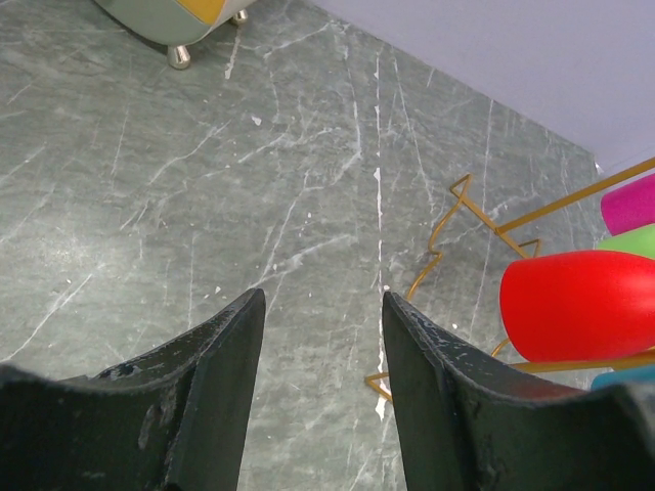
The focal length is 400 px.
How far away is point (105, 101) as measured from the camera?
0.410 meters

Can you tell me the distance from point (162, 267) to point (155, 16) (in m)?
0.257

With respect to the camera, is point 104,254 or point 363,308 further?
point 363,308

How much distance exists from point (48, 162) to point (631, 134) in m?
1.046

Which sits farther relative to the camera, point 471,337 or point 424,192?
point 424,192

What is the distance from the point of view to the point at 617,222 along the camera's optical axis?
0.867 ft

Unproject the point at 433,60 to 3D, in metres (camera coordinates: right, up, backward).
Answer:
(0.193, 0.339, -0.721)

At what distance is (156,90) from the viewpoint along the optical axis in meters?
0.442

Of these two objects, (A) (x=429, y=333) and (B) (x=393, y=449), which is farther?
(B) (x=393, y=449)

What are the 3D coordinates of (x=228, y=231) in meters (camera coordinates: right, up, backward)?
(-0.103, 0.017, -0.422)

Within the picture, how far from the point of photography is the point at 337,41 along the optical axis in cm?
62.5

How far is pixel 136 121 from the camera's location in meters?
0.418

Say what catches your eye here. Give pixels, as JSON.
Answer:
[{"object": "red glass", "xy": [578, 303]}]

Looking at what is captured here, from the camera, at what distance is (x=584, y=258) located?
0.897ft

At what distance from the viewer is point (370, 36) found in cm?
67.1

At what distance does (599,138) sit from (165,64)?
35.01 inches

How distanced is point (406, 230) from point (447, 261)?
0.249ft

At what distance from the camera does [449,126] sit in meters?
0.685
